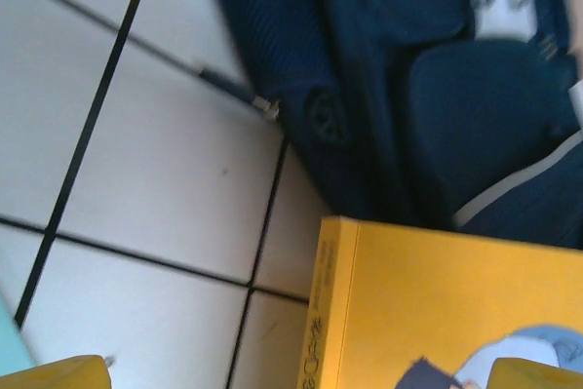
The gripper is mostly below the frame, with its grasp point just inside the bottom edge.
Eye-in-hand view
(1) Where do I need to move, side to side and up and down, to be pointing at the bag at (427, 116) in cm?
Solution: Right: 7.6 cm; up: 3.5 cm
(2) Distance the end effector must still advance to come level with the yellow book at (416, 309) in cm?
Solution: 4.7 cm
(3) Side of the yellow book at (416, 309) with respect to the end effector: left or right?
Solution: Right
